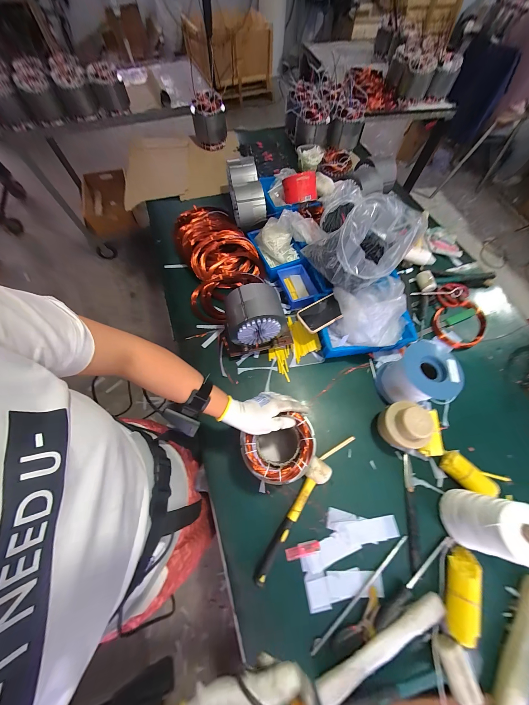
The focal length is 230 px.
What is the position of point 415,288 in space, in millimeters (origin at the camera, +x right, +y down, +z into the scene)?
(578, -245, 900)

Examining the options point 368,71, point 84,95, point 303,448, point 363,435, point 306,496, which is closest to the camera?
point 303,448

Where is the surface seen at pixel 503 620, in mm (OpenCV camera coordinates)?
(523, 587, 513)

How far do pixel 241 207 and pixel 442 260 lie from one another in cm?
82.7

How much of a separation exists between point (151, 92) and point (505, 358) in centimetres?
217.1

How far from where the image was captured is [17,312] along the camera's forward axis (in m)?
0.221

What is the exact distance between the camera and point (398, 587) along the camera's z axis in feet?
1.700

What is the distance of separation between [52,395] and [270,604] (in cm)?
62.1

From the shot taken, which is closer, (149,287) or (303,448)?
(303,448)

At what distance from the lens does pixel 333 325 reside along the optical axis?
28.10 inches

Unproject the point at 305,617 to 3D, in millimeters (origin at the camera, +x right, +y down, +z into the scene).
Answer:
(87, 564, 499)

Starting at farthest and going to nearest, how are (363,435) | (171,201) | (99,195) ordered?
(99,195), (171,201), (363,435)

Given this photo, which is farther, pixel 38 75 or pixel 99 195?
pixel 99 195

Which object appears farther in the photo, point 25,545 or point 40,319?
point 40,319

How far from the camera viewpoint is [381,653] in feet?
1.510

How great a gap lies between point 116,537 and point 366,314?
626 mm

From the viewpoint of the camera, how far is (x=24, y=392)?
20.1cm

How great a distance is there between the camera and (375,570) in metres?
0.531

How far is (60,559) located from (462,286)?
3.904ft

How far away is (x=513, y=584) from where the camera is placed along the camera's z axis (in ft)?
1.742

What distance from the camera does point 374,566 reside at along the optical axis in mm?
535

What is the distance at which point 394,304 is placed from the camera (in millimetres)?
617

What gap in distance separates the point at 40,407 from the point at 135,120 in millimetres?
1741
